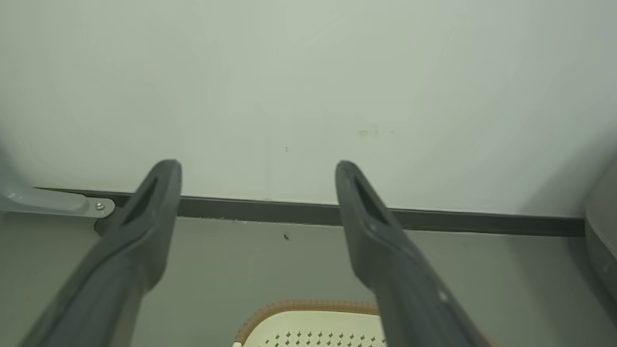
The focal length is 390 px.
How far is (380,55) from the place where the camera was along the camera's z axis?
21.57 inches

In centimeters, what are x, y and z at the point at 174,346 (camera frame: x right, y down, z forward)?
(-19.1, 24.9, 53.7)

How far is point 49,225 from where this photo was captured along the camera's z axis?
655 millimetres

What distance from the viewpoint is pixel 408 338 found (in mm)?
78

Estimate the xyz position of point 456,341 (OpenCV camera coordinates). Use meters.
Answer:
(0.026, 0.030, 0.073)

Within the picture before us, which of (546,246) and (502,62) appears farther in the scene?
(546,246)

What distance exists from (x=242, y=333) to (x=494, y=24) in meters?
0.500

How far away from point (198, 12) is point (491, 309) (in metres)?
0.638

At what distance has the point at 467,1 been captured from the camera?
0.510 metres

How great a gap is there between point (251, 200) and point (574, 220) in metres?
0.604

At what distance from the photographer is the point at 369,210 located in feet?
0.334

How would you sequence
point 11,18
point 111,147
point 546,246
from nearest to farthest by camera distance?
point 11,18 < point 111,147 < point 546,246

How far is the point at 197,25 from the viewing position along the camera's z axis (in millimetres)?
499

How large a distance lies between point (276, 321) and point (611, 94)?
585 millimetres

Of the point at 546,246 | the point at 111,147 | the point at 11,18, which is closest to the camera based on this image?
the point at 11,18

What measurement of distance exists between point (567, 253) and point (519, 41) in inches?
17.19

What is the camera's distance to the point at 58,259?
60.5 centimetres

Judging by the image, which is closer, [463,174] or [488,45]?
[488,45]

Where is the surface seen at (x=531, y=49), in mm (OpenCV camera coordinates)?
(305, -171, 556)

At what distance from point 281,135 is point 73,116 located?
0.339 m

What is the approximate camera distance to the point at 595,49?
561 millimetres

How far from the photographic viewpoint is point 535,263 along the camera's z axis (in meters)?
0.741
